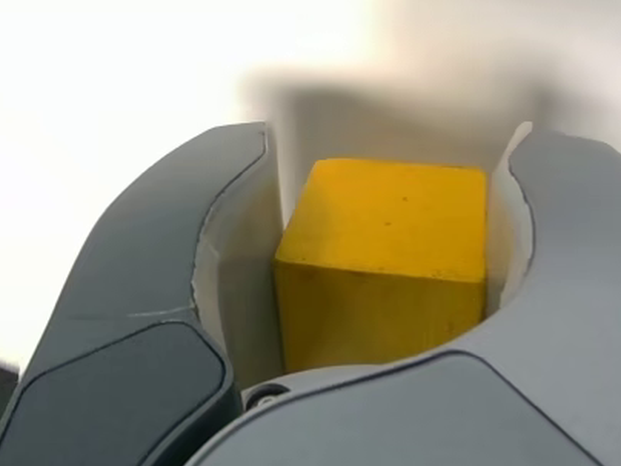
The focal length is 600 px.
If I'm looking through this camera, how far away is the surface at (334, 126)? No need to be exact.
174 millimeters.
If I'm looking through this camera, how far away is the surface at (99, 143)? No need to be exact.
191 millimeters.
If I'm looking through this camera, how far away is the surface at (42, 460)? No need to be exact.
65 millimeters.
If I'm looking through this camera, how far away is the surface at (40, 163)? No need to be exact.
200 millimeters.
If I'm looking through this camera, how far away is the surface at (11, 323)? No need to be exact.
257 millimeters.
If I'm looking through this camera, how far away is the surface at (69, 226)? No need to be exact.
216 millimeters.
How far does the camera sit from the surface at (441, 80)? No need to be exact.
160 millimeters.
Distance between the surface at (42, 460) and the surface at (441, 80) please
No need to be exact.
132 millimeters.
